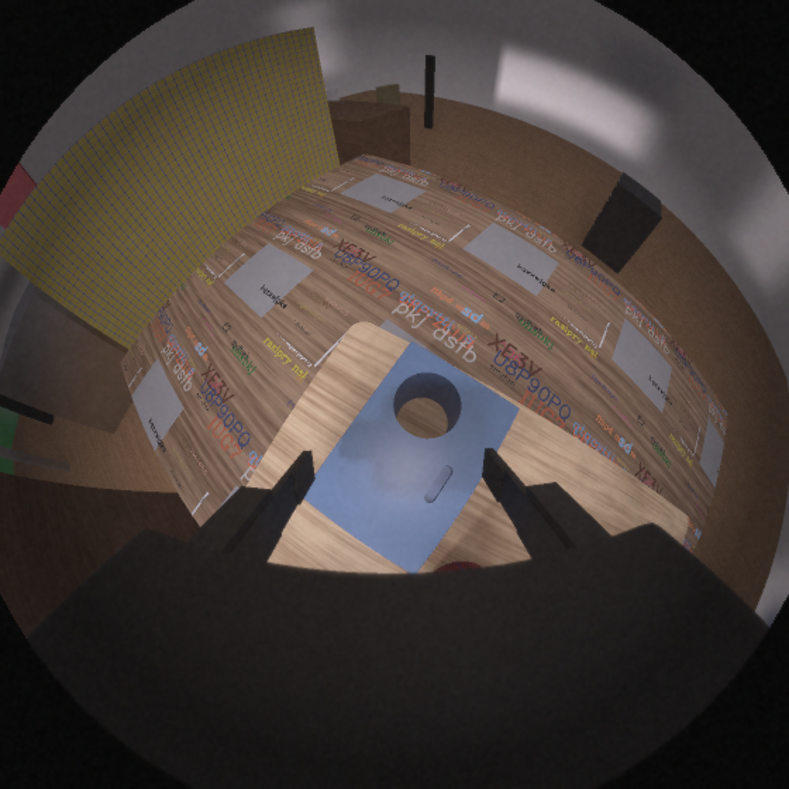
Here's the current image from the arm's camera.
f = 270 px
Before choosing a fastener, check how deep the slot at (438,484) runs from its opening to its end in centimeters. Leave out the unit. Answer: 0.5
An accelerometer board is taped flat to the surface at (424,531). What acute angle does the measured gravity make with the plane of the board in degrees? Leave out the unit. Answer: 90
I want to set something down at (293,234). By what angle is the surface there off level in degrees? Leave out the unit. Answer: 0
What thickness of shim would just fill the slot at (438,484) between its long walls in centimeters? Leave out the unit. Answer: 0.7
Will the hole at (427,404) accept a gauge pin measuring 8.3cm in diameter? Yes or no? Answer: No.
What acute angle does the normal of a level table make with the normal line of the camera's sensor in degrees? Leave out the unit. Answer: 17
